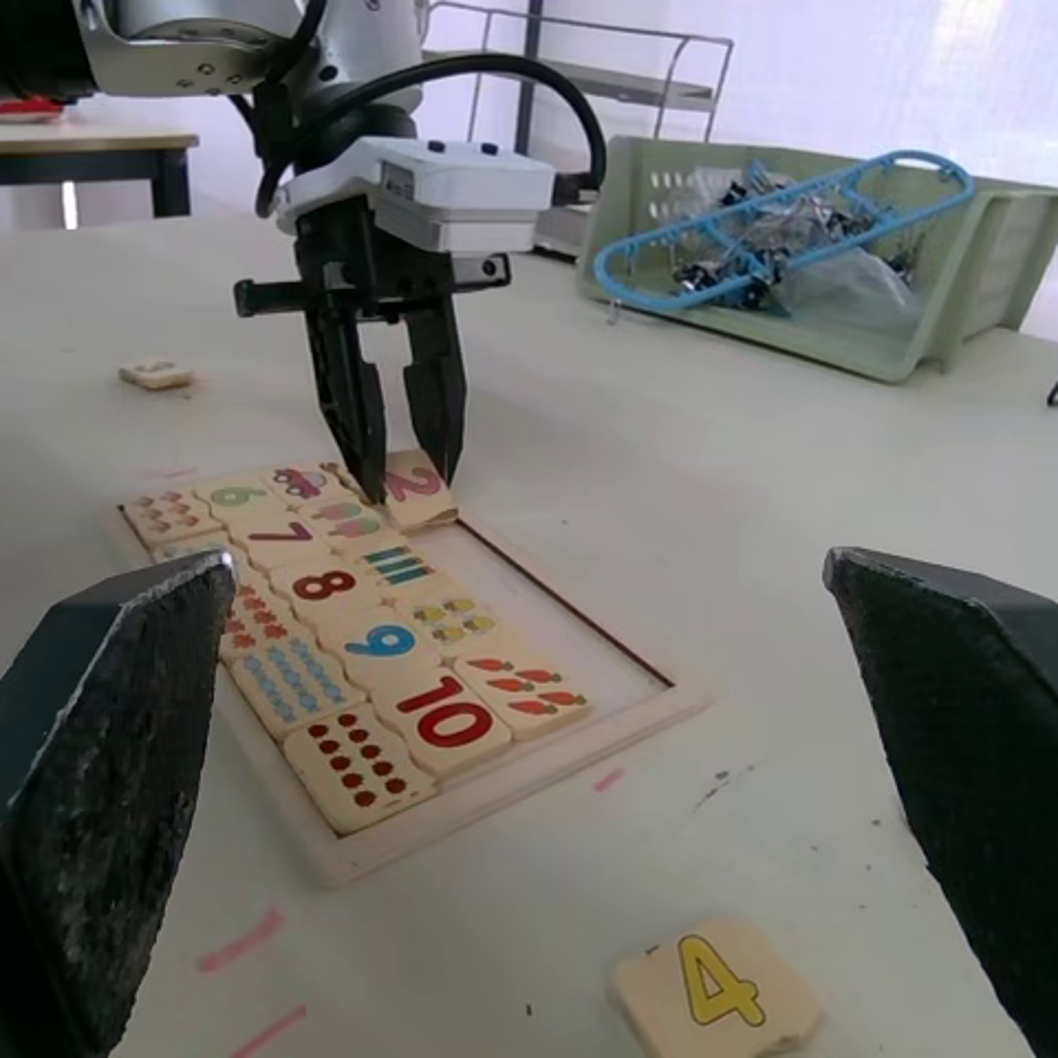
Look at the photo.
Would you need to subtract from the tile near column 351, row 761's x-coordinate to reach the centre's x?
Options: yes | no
no
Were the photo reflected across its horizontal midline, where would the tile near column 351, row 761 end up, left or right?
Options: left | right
left
